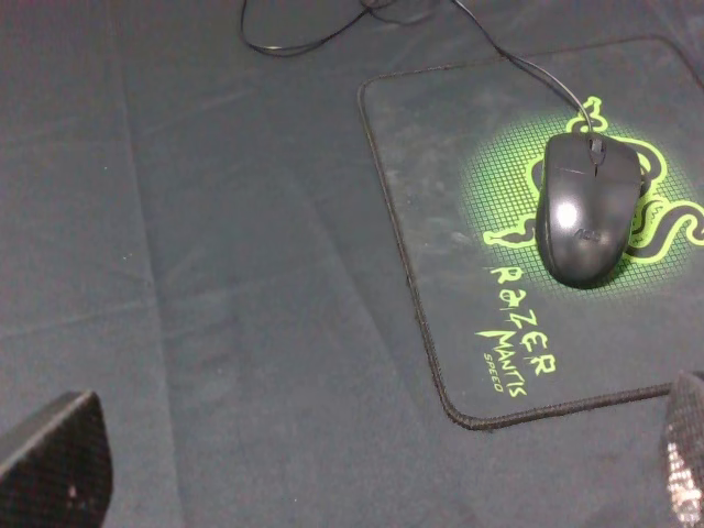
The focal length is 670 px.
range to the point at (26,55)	52.0 centimeters
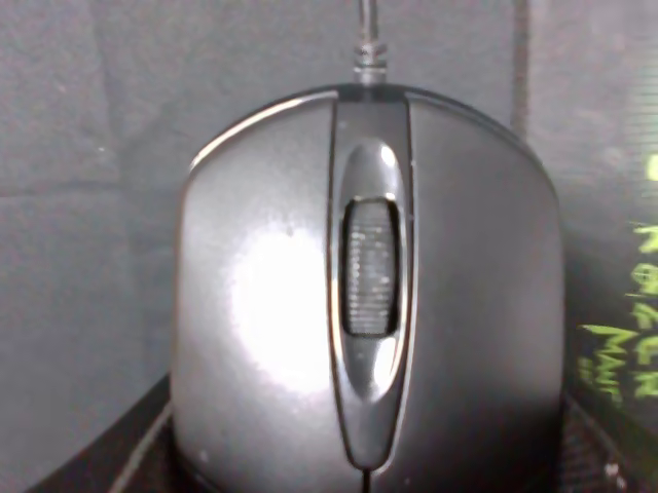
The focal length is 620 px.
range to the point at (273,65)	23.7 centimeters
